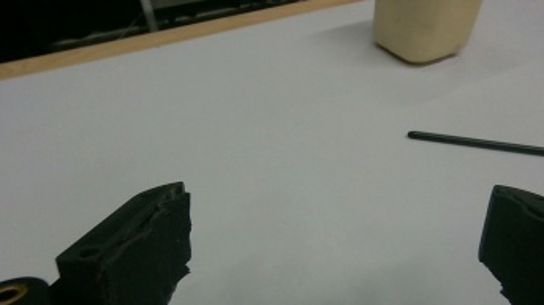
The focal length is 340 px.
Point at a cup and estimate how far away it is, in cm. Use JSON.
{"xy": [427, 27], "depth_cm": 32.1}
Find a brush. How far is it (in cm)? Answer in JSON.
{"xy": [514, 147], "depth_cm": 25.9}
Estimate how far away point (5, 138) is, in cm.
27.3
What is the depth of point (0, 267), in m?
0.191
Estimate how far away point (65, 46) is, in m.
1.812
